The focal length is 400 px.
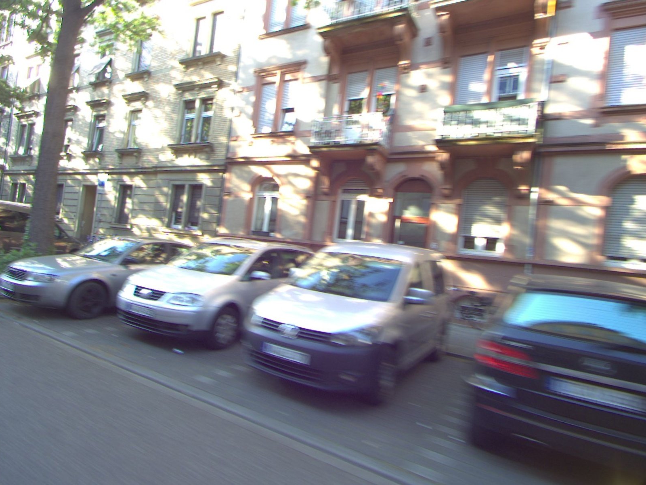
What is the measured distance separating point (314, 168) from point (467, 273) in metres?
5.36

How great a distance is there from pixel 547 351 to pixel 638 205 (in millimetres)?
8489

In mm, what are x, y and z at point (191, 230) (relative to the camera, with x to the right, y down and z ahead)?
(-5378, -466, 15958)

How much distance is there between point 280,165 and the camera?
14.0m

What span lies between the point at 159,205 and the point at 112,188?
3779 millimetres

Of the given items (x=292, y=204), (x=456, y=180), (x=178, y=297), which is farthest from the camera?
(x=292, y=204)

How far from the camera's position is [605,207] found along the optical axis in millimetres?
9642

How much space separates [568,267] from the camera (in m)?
9.75

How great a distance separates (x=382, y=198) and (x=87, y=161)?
16059 millimetres

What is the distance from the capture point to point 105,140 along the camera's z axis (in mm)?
19246

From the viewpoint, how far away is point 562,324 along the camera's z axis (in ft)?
10.6

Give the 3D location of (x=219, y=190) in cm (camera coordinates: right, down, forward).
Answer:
(-403, -193, 1528)

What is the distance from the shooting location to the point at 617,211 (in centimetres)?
966

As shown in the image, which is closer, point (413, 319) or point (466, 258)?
point (413, 319)

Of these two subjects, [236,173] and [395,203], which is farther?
[236,173]

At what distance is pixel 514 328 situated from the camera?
3.43m

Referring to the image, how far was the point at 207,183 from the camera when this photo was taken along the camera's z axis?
15556mm

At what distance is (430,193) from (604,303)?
28.9 ft

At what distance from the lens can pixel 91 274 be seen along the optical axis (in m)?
6.46

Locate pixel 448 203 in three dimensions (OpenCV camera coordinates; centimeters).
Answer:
(348, -103, 1137)

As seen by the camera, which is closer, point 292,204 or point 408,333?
point 408,333

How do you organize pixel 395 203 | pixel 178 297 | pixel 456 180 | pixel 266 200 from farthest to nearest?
pixel 266 200 → pixel 395 203 → pixel 456 180 → pixel 178 297

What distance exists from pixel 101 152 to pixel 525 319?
819 inches
